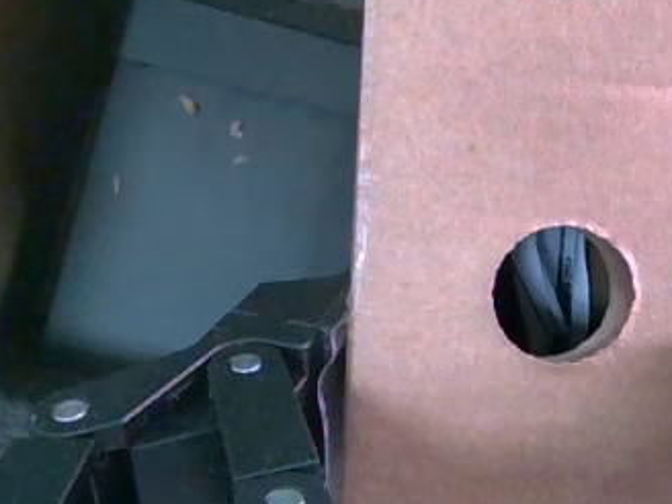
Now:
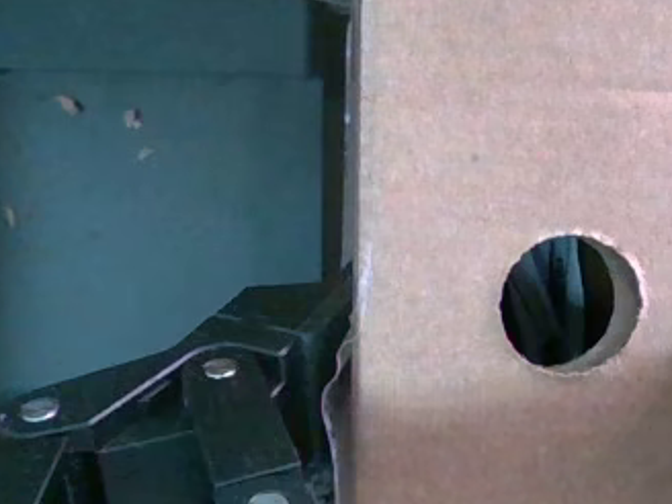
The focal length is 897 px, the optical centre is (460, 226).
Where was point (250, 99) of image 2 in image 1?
[338, 136]
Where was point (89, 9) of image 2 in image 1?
[229, 33]
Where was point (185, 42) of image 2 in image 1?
[299, 77]
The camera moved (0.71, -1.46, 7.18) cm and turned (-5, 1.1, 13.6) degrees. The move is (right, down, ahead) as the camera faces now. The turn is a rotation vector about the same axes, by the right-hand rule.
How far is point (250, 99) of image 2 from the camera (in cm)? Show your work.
Same point in image 1: (338, 136)
Lens distortion: small
Without the rotation = (338, 136) rotated by (5, -1.1, -13.6) degrees = (292, 90)
Parallax in x = 292 − 250 = 42 px
Pixels from centre = 292 − 460 = -168 px
Depth = (focal length × move right − pixels from centre × move ahead) ÷ parallax = (897 × 0.71 − (-168) × 7.18) ÷ 42 = (636.87 − (-1206.24)) ÷ 42 = 1843.11 ÷ 42 = 43.9 cm
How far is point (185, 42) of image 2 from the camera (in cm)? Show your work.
Same point in image 1: (299, 77)
Lens distortion: small
Without the rotation = (299, 77) rotated by (5, -1.1, -13.6) degrees = (238, 41)
Parallax in x = 238 − 185 = 53 px
Pixels from centre = 238 − 460 = -222 px
Depth = (focal length × move right − pixels from centre × move ahead) ÷ parallax = (897 × 0.71 − (-222) × 7.18) ÷ 53 = (636.87 − (-1593.96)) ÷ 53 = 2230.83 ÷ 53 = 42.1 cm
